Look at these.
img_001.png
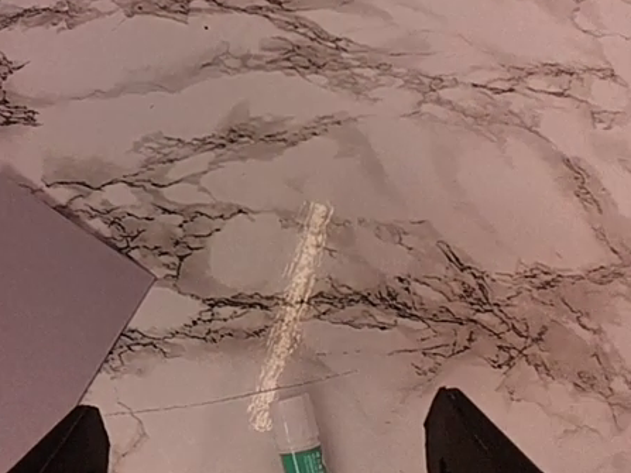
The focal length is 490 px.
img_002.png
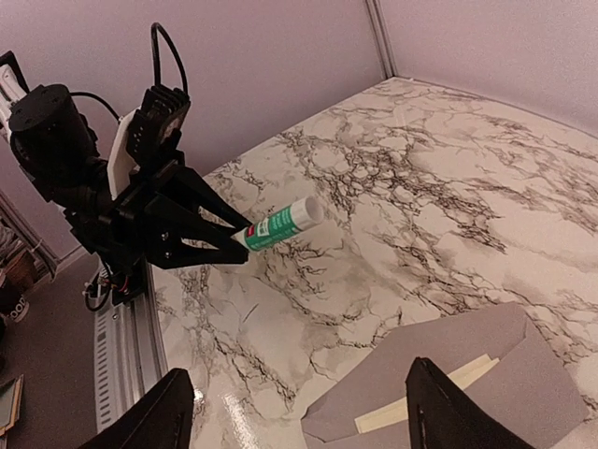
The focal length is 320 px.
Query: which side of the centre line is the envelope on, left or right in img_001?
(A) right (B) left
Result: (B) left
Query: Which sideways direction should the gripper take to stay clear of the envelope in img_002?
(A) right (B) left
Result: (B) left
